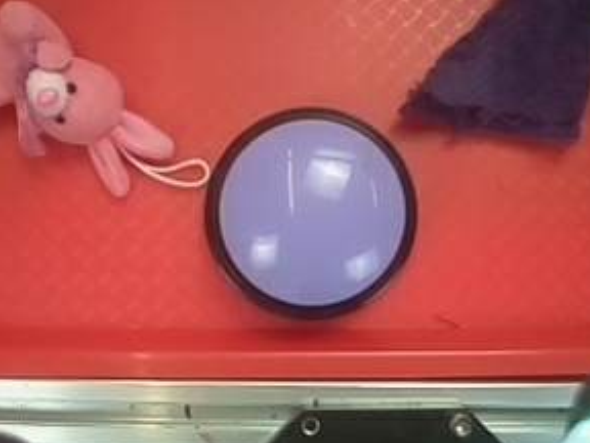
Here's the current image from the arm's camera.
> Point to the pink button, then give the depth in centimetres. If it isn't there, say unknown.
unknown
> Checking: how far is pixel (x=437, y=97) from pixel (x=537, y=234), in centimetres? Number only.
7.3
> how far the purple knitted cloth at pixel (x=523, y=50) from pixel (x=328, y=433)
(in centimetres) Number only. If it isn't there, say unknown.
17.3
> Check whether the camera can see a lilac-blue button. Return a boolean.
true
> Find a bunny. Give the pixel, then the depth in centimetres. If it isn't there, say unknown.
(x=58, y=97), 25.7 centimeters
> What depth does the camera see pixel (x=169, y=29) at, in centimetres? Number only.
29.3
